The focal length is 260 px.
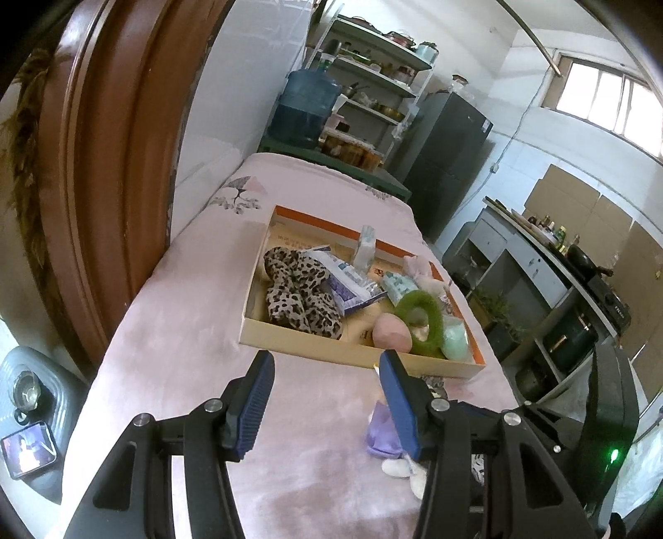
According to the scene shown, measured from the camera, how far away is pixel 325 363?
0.227m

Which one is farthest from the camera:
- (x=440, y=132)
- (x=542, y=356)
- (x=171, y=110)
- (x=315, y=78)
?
(x=440, y=132)

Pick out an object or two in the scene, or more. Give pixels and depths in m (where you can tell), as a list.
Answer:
- phone (29,450)
- dark fridge (447,165): 1.991 m
- water jug (306,108)
- orange-rimmed tray (290,343): 0.208 m
- leopard-print cloth (298,291)

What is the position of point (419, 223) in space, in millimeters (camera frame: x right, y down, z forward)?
(919, -669, 2394)

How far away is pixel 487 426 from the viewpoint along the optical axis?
64mm

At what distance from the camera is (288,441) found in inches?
6.23

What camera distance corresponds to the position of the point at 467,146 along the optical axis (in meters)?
1.839

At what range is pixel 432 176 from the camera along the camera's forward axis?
2058 millimetres

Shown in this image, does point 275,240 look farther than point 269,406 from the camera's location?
Yes

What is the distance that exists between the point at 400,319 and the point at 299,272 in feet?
0.382

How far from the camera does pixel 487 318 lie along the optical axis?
1.264 meters

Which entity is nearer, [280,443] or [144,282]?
[280,443]

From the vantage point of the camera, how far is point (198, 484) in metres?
0.041

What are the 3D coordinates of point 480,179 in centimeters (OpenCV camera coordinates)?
(150.4, -109.7, 203.2)

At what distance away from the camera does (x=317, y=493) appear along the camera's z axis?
0.440 feet

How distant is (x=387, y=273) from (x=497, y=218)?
56.01 inches

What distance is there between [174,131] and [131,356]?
0.648 ft

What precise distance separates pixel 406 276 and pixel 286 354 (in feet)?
0.717
